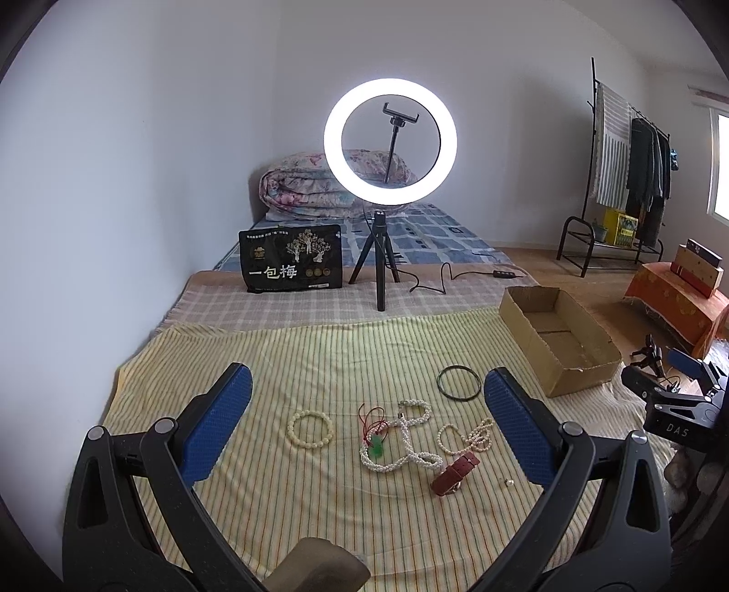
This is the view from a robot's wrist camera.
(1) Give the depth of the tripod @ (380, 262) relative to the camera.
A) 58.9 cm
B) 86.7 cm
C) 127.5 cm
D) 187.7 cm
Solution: A
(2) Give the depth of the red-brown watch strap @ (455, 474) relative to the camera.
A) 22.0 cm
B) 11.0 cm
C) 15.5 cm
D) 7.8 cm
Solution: A
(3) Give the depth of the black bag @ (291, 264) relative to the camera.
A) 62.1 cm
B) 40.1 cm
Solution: A
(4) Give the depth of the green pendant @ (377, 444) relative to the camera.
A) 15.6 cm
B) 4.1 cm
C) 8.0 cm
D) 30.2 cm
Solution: D
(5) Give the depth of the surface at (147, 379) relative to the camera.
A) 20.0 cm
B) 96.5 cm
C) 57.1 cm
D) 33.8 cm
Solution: D
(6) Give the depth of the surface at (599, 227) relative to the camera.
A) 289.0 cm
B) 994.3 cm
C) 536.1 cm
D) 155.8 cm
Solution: D
